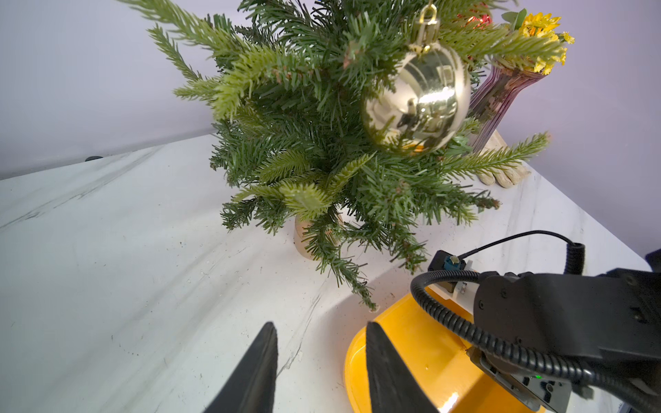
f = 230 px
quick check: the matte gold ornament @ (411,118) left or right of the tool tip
Right
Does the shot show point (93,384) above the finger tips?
No
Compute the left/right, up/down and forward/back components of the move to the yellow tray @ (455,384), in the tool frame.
17.5 cm right, 25.7 cm down and 11.2 cm forward
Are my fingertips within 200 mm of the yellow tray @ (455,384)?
No
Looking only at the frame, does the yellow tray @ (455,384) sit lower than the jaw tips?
Yes
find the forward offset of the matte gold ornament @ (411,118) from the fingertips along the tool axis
Around 6.3 cm
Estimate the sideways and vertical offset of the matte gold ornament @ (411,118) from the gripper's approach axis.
4.4 cm right and 7.1 cm up
